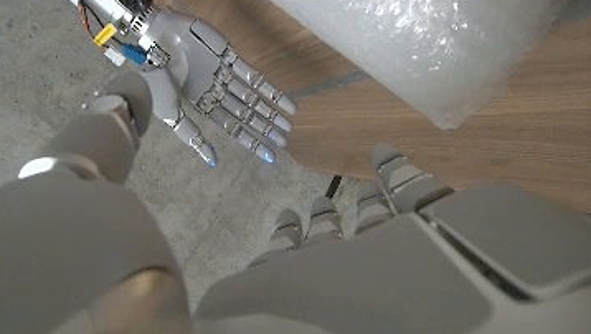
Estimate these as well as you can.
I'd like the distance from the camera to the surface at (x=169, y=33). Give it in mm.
409 millimetres
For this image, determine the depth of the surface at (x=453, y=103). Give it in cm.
22.6 centimetres
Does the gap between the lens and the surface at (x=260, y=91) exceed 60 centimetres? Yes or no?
No
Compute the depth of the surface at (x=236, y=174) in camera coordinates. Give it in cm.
90.4 centimetres
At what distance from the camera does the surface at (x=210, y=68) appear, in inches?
16.7 inches
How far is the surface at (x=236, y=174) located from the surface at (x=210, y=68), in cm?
49.8 centimetres
